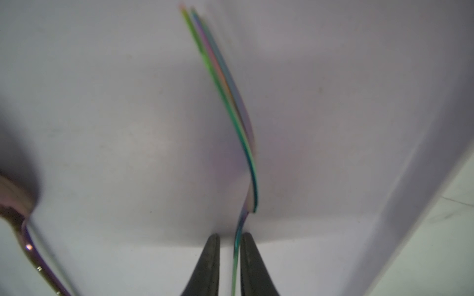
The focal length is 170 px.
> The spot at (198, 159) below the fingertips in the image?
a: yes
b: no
b
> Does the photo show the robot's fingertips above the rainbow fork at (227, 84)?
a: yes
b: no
b
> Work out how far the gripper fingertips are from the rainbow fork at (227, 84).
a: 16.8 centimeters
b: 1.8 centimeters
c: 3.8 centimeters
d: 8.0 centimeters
d
